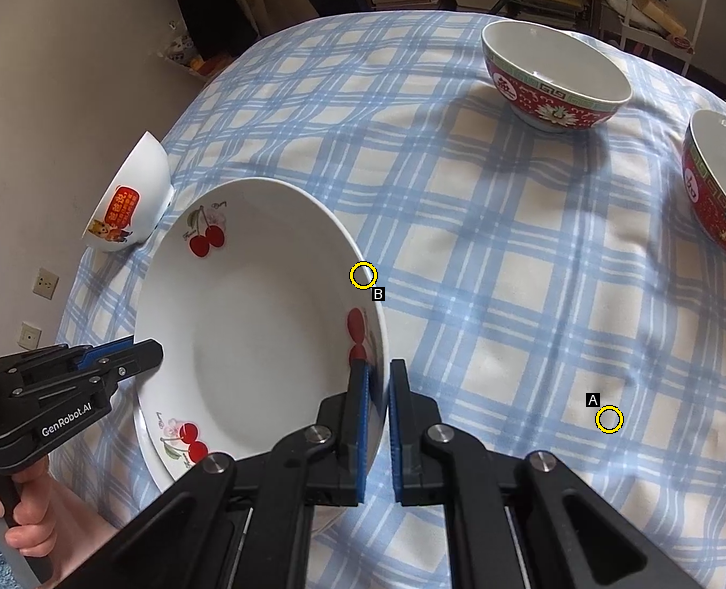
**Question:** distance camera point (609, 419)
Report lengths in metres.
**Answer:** 0.121

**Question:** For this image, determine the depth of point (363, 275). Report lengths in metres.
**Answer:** 0.127

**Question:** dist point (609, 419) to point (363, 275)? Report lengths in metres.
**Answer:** 0.141

